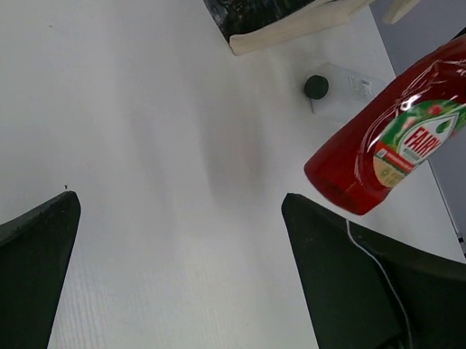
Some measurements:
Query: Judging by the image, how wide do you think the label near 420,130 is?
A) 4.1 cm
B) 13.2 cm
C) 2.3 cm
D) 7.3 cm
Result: A
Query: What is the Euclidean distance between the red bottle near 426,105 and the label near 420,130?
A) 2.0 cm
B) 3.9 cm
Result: A
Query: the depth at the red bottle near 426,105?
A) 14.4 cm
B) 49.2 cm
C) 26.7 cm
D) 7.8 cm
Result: C
